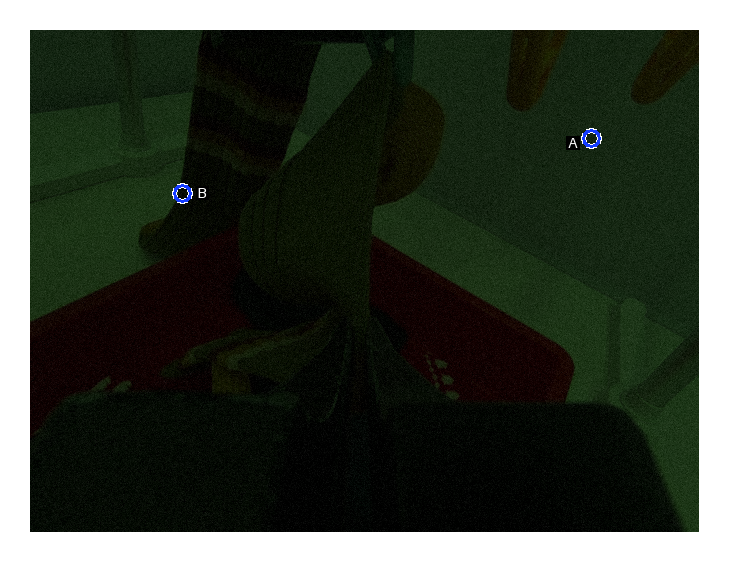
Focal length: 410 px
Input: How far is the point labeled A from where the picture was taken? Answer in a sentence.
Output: Its depth is about 50.5 centimeters.
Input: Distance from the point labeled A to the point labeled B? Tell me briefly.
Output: About 47.7 centimeters apart.
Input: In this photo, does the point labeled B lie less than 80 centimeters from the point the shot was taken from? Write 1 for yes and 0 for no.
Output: 1
